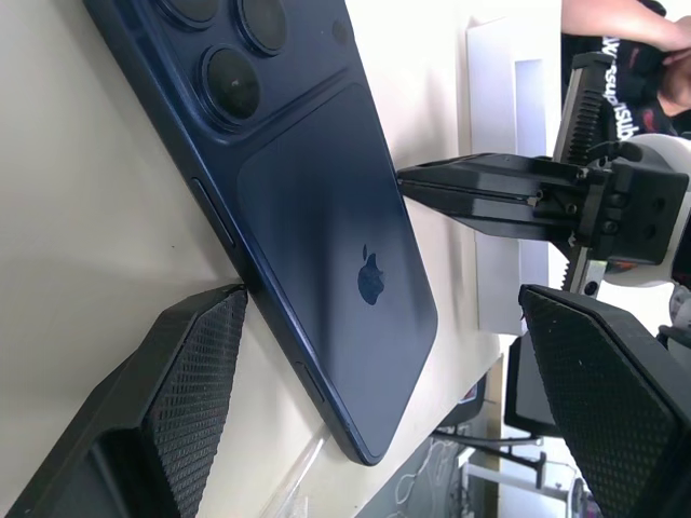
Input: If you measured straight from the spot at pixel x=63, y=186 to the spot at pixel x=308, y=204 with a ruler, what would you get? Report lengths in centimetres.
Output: 5.0 cm
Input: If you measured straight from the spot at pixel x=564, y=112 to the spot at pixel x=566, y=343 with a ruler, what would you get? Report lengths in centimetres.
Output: 12.4 cm
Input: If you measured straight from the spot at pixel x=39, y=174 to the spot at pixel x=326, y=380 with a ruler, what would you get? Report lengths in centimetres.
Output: 7.7 cm
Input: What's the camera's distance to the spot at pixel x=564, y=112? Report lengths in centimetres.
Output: 16.8 cm
